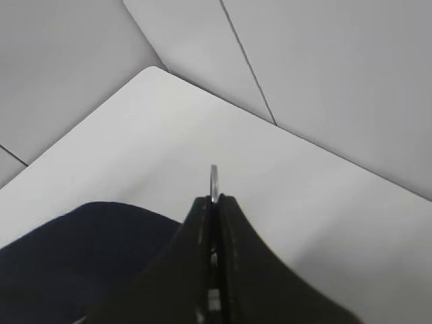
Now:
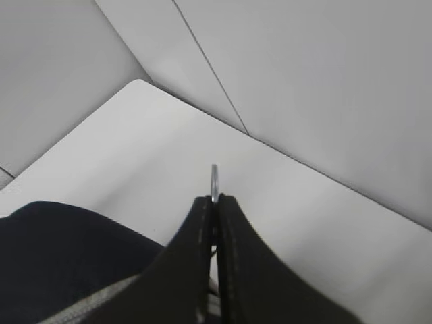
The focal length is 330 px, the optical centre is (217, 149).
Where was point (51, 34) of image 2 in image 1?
[65, 18]
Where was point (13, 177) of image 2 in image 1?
[26, 165]
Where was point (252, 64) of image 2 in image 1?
[297, 52]
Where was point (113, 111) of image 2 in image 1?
[128, 98]
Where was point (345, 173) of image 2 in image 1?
[388, 164]
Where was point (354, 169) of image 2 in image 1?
[398, 161]
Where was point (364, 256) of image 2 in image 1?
[410, 248]
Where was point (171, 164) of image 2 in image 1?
[195, 153]
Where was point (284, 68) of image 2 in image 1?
[336, 56]
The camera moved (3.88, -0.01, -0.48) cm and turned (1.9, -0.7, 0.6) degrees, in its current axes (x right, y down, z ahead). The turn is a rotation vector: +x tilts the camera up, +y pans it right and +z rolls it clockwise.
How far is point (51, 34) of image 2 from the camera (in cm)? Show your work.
Match in image 1: (65, 18)
Lens distortion: small
With the camera's turn undone = (65, 18) rotated by (-1.9, 0.7, -0.6) degrees = (70, 33)
Shift in x = 70 − 51 = 19 px
Pixels from centre = 70 − 217 = -147 px
Depth = (focal length × move right − pixels from centre × move ahead) ÷ shift = (330 × 3.88 − (-147) × (-0.48)) ÷ 19 = (1280.4 − 70.56) ÷ 19 = 1209.84 ÷ 19 = 63.7 cm
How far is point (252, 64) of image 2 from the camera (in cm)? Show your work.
Match in image 1: (297, 52)
Lens distortion: small
With the camera's turn undone = (297, 52) rotated by (-1.9, 0.7, -0.6) degrees = (300, 63)
Shift in x = 300 − 252 = 48 px
Pixels from centre = 300 − 217 = 83 px
Depth = (focal length × move right − pixels from centre × move ahead) ÷ shift = (330 × 3.88 − 83 × (-0.48)) ÷ 48 = (1280.4 − (-39.84)) ÷ 48 = 1320.24 ÷ 48 = 27.5 cm
